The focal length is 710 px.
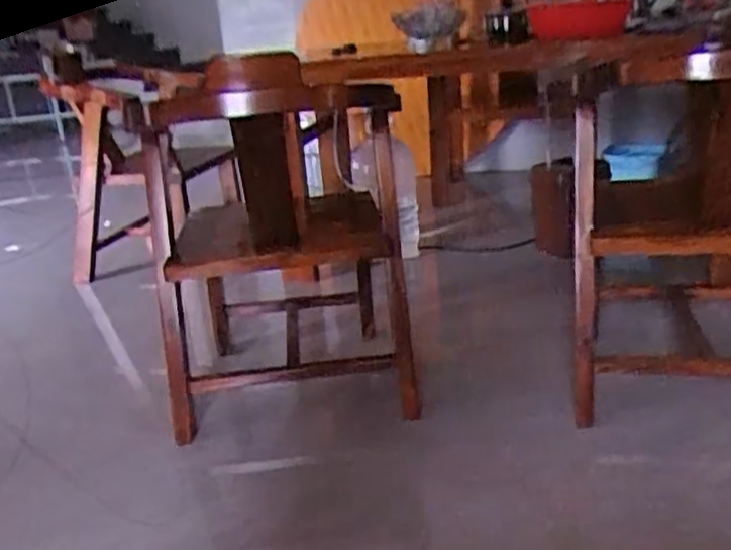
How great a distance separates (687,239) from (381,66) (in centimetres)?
147.0

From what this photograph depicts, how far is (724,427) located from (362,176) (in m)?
1.754

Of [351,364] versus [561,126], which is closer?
[351,364]

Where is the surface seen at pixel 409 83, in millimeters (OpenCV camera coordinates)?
(150, -652, 2428)

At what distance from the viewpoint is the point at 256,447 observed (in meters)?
1.653

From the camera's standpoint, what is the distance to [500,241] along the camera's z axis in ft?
9.117

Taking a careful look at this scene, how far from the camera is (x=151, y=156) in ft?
5.250

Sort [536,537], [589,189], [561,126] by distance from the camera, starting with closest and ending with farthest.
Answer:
[536,537]
[589,189]
[561,126]

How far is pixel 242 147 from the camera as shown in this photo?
4.320 feet

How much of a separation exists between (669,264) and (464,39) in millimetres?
986

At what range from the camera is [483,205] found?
281.8 centimetres

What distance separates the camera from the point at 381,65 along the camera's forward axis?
255.4cm

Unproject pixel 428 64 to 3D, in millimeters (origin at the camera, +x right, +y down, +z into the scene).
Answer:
(215, -718, 2433)

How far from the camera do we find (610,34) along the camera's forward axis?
231.8 cm

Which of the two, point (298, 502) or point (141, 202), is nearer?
point (298, 502)

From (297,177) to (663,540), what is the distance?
109.4cm

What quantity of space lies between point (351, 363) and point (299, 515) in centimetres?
34.5

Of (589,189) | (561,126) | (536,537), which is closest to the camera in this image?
(536,537)

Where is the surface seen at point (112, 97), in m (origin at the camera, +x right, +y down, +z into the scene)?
(-0.821, -0.575, 2.314)

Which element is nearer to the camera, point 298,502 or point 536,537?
point 536,537

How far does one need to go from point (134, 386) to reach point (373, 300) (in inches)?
44.70

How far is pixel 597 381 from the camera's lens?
1536 millimetres

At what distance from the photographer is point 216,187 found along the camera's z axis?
2.521 meters
